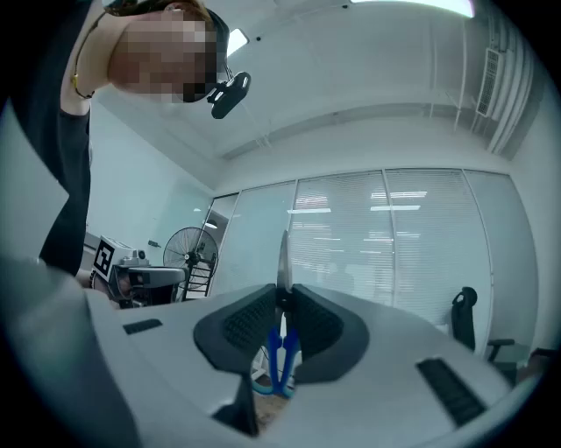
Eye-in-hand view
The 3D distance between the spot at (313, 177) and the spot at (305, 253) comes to 0.94 meters.
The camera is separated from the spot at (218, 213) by 2.52 meters.
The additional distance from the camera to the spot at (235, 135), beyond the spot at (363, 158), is 1.02 meters.
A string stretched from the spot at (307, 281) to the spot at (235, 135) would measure 2.89 meters.
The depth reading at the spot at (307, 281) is 1.18 meters.
